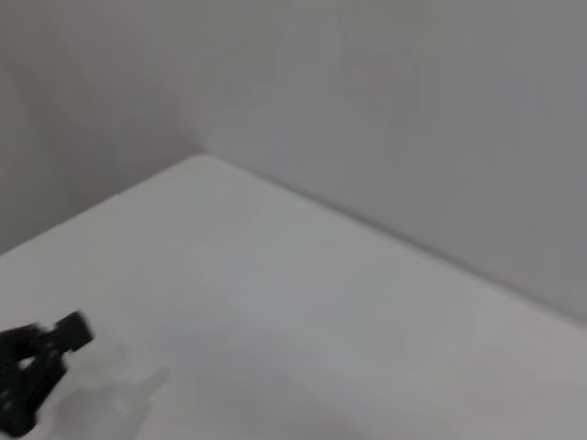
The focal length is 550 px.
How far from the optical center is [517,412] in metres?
0.375

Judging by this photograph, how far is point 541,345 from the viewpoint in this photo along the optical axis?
0.415 meters

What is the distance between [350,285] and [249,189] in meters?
0.206

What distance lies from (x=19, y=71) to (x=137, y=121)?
38.5cm

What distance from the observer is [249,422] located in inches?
15.57

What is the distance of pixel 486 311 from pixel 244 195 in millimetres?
301

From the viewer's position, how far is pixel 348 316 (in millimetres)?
463

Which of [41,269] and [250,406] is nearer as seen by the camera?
[250,406]

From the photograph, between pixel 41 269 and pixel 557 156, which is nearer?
pixel 557 156

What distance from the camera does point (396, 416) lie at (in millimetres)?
384

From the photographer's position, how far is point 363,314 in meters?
0.462

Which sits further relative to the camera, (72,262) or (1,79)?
(1,79)

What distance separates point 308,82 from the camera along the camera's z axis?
0.487 meters

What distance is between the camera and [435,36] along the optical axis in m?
0.382

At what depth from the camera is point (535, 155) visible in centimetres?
37.5

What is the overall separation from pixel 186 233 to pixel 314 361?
22.7 cm

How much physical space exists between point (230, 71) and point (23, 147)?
0.652 m

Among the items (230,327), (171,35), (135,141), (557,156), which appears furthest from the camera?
(135,141)

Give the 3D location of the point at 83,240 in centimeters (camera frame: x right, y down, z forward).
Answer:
(-23.3, 2.1, 60.4)

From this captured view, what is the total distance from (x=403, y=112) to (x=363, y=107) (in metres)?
0.038

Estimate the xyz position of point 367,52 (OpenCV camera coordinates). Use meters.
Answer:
(0.052, -0.129, 0.427)

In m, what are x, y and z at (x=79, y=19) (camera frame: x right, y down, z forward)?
(-0.289, -0.264, 0.735)

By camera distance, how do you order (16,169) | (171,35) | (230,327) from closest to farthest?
1. (230,327)
2. (171,35)
3. (16,169)
